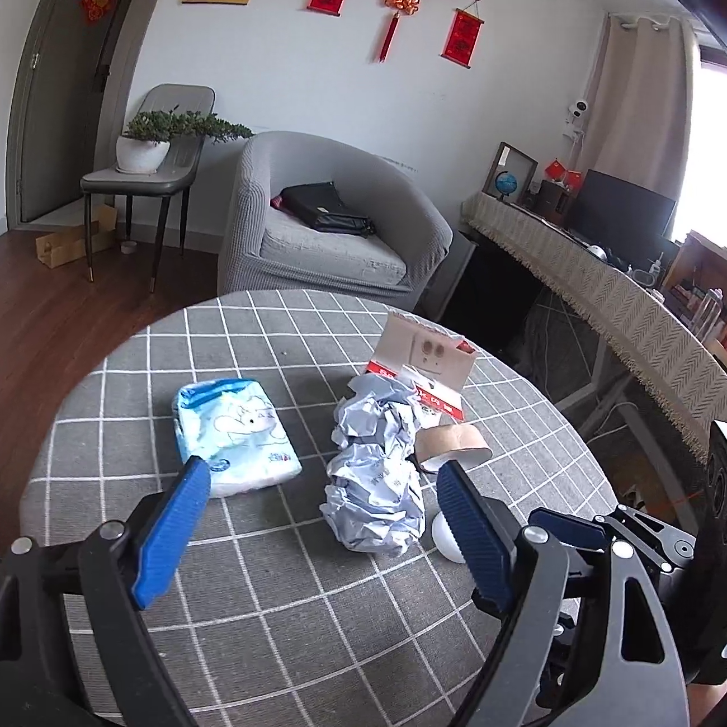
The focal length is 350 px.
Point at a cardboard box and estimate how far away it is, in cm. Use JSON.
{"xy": [418, 354], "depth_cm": 25.6}
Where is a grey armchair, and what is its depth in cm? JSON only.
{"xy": [269, 248], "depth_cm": 95.1}
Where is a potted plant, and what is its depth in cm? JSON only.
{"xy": [145, 142], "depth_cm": 92.9}
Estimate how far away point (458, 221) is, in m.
1.517
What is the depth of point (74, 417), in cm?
16.9
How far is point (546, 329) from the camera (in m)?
1.413
